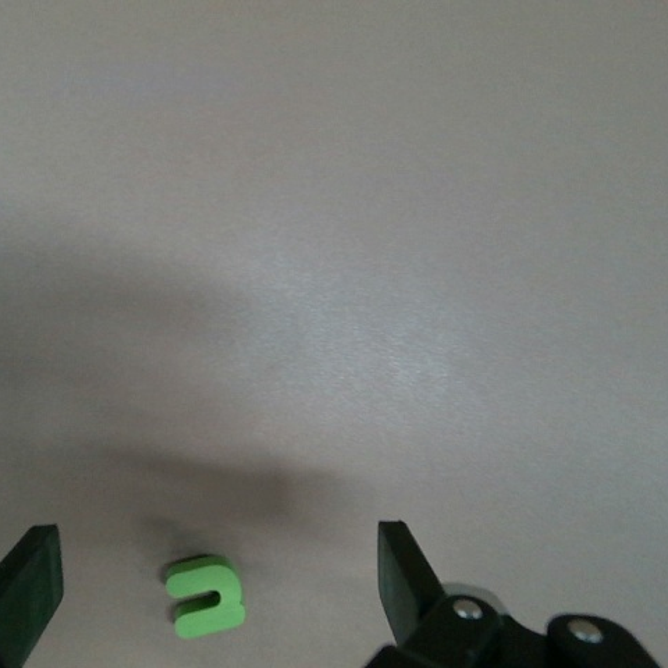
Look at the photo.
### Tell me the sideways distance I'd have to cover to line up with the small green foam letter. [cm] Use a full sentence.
For the fingers to line up with the small green foam letter, the hand should shift 0.5 cm left.

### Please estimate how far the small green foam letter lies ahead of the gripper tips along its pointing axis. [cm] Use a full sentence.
The fingertips would come level with the small green foam letter after a forward move of 1.4 cm.

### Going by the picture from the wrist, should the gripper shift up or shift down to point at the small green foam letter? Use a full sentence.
For the jaws to point directly at the small green foam letter, the camera frame direction is down.

